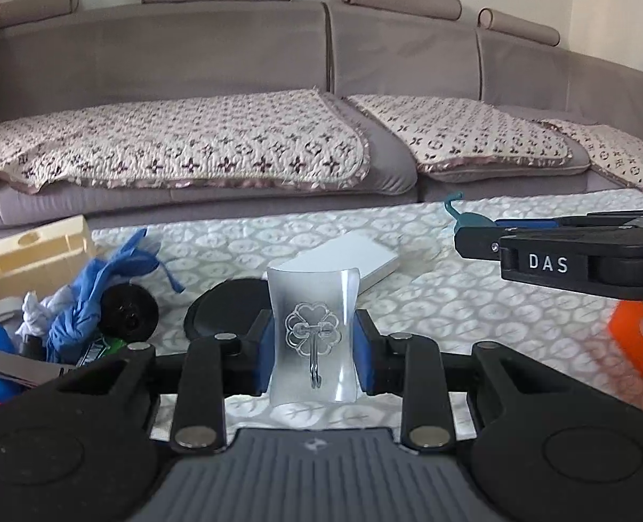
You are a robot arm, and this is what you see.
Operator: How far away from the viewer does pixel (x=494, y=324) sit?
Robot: 9.6 inches
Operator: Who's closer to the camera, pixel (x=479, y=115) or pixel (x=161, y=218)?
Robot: pixel (x=161, y=218)
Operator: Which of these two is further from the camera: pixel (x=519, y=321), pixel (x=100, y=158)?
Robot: pixel (x=100, y=158)
